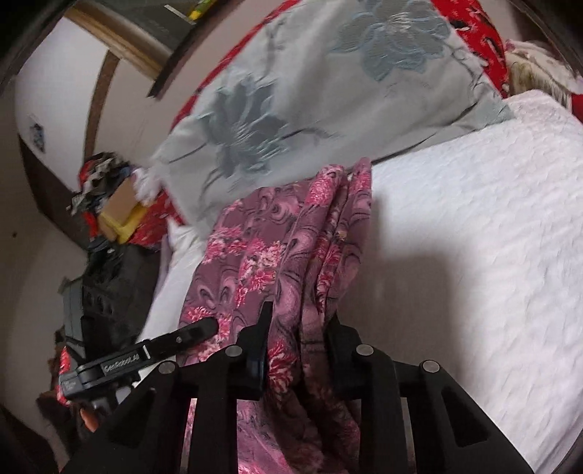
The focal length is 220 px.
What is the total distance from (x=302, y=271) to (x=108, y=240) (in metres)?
1.169

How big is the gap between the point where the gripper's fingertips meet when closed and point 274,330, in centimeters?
4.2

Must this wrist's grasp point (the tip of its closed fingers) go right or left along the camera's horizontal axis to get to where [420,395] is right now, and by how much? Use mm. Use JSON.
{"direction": "right", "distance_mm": 43}

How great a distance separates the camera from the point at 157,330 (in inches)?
18.14

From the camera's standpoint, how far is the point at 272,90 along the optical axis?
0.248 m

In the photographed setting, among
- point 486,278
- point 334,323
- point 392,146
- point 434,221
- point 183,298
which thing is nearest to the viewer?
point 334,323

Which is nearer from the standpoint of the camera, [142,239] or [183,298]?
[183,298]

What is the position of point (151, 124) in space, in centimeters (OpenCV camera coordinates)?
(-58.1, -50.1, 66.0)

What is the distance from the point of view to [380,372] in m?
0.063

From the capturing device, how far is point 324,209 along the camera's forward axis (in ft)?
0.417

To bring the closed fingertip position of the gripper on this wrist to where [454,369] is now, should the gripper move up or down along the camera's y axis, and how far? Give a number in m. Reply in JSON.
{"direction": "down", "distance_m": 0.042}

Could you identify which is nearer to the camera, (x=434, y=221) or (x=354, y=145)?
(x=434, y=221)

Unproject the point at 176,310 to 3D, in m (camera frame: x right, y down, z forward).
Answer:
(-0.267, 0.137, 0.441)

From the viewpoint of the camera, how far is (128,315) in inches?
21.55

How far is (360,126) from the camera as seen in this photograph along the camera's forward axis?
0.785 feet

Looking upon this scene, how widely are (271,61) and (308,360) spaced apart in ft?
1.115

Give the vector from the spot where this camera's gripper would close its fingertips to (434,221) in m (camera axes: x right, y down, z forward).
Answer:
(0.124, -0.062, 0.044)

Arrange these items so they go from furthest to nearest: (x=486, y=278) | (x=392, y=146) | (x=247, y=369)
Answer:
1. (x=392, y=146)
2. (x=486, y=278)
3. (x=247, y=369)

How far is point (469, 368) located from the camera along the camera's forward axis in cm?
9.6

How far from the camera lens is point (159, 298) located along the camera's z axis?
1.933 feet

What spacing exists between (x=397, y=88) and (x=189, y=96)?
0.689 meters

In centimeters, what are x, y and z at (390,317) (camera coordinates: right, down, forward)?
(7.3, 5.3, 15.7)

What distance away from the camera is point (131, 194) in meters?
0.847

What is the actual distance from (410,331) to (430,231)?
0.089 meters

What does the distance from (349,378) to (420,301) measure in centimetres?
11.0

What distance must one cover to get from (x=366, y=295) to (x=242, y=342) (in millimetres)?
128

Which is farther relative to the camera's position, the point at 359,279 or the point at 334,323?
the point at 359,279
